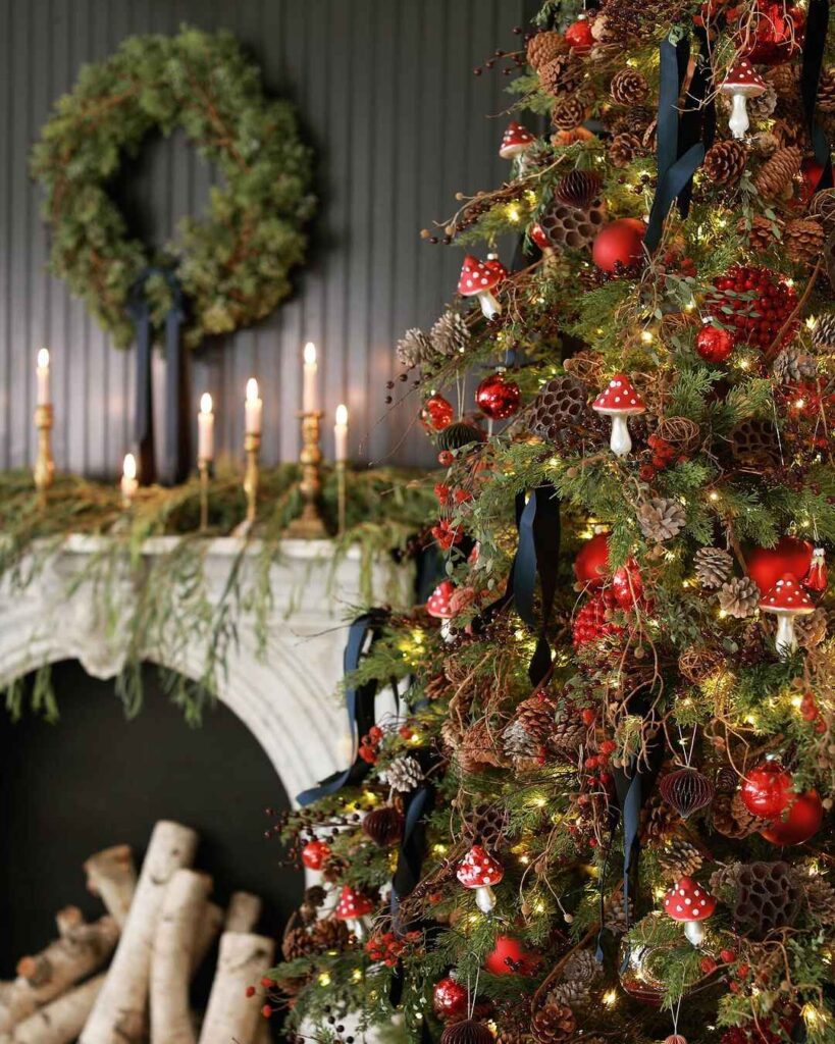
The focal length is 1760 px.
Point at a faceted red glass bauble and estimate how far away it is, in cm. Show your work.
Location: (753, 304)
Endpoints: (714, 279), (795, 330)
Apparent size = sqrt((795 - 714)^2 + (330 - 279)^2) = 96 px
Actual size: about 12.4 cm
Distance from the camera = focal length * actual size / apparent size = 1760 * 12.4 / 96 = 227.3 cm
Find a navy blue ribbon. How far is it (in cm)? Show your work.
Location: (354, 705)
Endpoints: (335, 792), (375, 609)
Apparent size = sqrt((375 - 335)^2 + (792 - 609)^2) = 187 px
Actual size: about 28.6 cm
Distance from the camera = focal length * actual size / apparent size = 1760 * 28.6 / 187 = 269.2 cm
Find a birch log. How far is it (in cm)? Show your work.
Location: (113, 880)
Endpoints: (108, 848), (120, 927)
Apparent size = sqrt((120 - 108)^2 + (927 - 848)^2) = 80 px
Actual size: about 15.9 cm
Distance from the camera = focal length * actual size / apparent size = 1760 * 15.9 / 80 = 349.8 cm
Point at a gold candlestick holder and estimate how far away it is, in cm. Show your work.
Location: (309, 481)
Endpoints: (307, 538), (312, 410)
Apparent size = sqrt((312 - 307)^2 + (538 - 410)^2) = 128 px
Actual size: about 23.0 cm
Distance from the camera = focal length * actual size / apparent size = 1760 * 23.0 / 128 = 316.2 cm
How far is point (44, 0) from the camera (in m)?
3.486
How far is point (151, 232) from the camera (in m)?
3.450
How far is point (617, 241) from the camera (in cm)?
234.0
